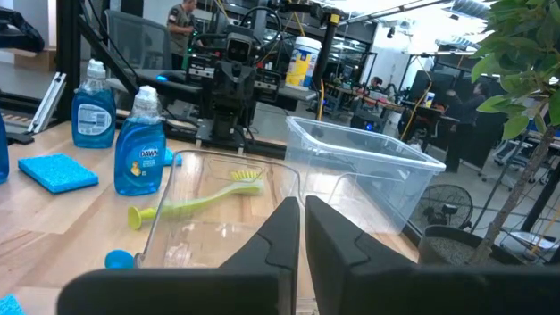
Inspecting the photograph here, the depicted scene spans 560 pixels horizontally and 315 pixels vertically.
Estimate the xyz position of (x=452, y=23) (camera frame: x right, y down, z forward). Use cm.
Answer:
(287.0, -223.1, 481.8)

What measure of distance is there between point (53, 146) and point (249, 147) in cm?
41.6

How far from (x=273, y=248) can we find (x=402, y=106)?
5246 millimetres

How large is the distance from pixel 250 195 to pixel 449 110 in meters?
4.848

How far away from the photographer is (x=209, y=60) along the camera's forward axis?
56.6 centimetres

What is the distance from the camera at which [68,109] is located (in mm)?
659

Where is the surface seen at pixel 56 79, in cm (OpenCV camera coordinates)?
(-49.2, -17.1, 62.3)

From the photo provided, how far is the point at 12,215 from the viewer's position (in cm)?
33.7

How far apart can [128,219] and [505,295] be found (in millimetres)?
414

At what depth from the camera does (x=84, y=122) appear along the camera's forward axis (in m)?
0.541

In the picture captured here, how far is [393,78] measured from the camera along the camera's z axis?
17.286 ft

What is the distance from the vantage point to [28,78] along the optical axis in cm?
396.1

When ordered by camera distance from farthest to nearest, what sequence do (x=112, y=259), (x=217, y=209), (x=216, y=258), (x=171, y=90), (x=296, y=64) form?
(x=296, y=64) > (x=171, y=90) > (x=217, y=209) > (x=216, y=258) > (x=112, y=259)

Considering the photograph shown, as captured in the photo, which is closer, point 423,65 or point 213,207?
point 213,207

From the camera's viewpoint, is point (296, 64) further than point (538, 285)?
Yes

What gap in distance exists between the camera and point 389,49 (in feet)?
17.100

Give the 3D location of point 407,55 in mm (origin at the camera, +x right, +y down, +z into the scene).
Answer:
(2259, -1802, 5126)

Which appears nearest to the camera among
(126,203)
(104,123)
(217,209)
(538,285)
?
(538,285)

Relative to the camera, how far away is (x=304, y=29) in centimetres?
133.7

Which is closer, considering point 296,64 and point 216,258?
point 216,258

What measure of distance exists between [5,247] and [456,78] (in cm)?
529.2

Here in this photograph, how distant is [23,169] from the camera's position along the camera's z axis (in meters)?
0.420

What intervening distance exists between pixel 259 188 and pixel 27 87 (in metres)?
4.458
